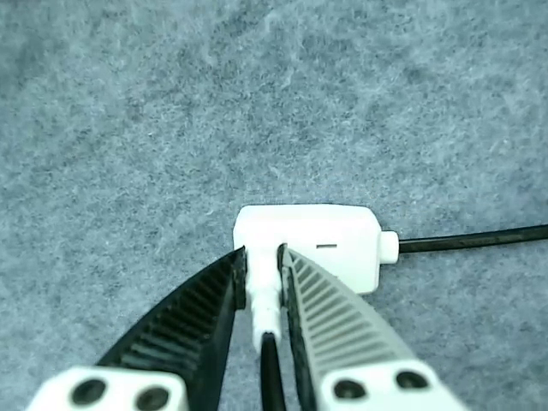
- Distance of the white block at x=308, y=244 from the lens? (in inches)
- roughly 5.2 inches
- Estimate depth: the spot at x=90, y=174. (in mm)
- roughly 142 millimetres
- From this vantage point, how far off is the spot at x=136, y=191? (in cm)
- roughly 14.3 centimetres
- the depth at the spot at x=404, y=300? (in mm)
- roughly 153 millimetres
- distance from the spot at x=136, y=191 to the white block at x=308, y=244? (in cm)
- roughly 6.6 centimetres
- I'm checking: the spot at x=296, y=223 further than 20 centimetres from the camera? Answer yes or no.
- no
